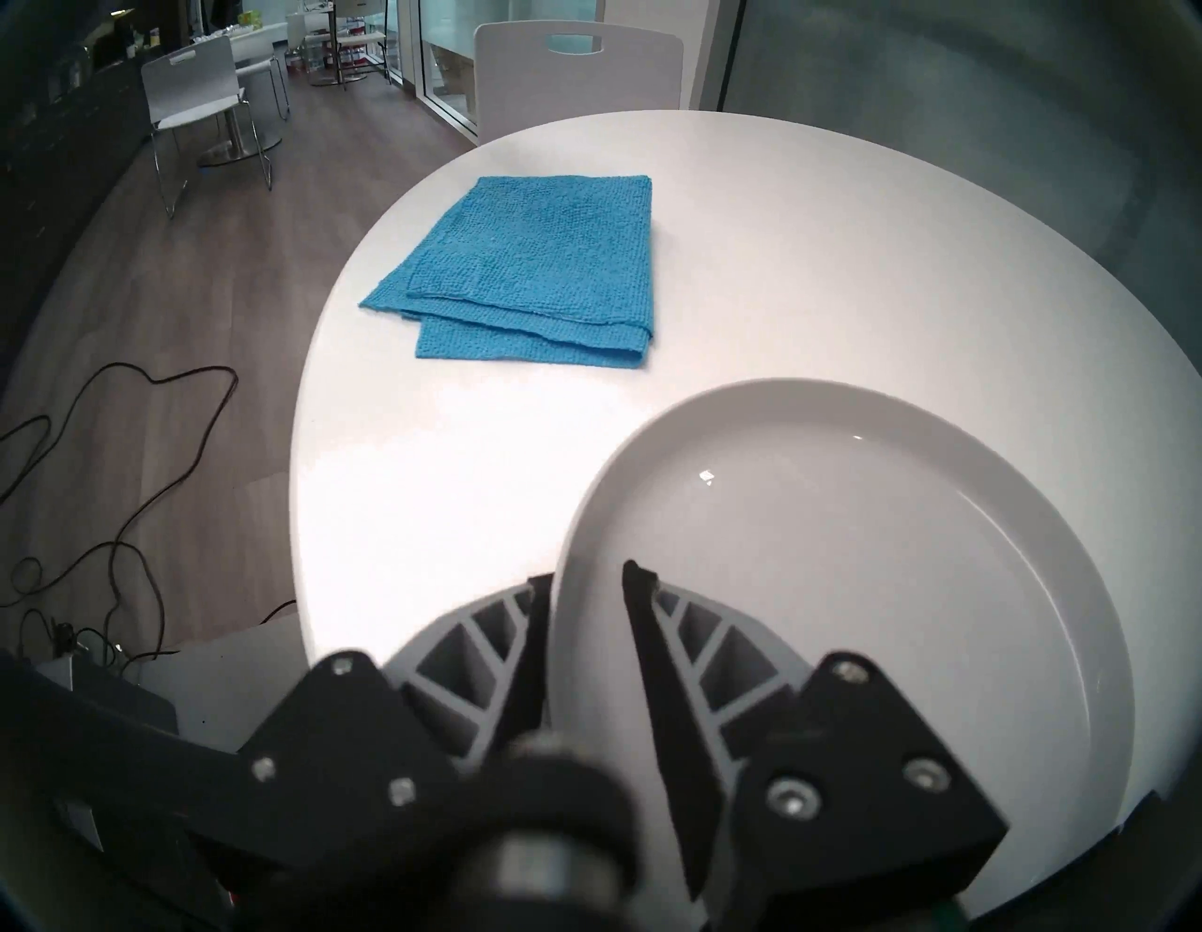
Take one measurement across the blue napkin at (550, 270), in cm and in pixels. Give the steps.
Actual size: about 12.6 cm
Opposite edges: (394, 270), (650, 271)
Apparent size = sqrt((650 - 394)^2 + (271 - 270)^2) = 256 px
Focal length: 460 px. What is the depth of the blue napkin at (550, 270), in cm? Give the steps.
Distance = focal length * actual size / apparent size = 460 * 12.6 / 256 = 22.6 cm
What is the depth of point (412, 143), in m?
2.49
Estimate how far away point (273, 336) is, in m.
1.32
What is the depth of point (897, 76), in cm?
68.2
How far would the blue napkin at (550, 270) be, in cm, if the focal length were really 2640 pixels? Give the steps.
Distance = focal length * actual size / apparent size = 2640 * 12.6 / 256 = 129.9 cm
